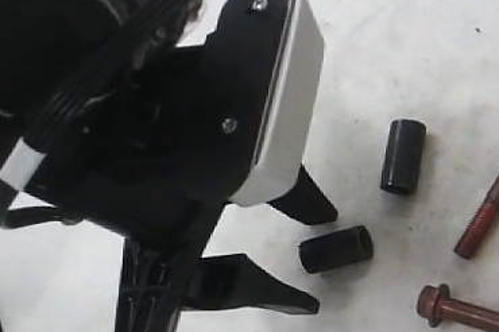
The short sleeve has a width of 0.7 in.
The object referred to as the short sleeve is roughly 1.5 in long.
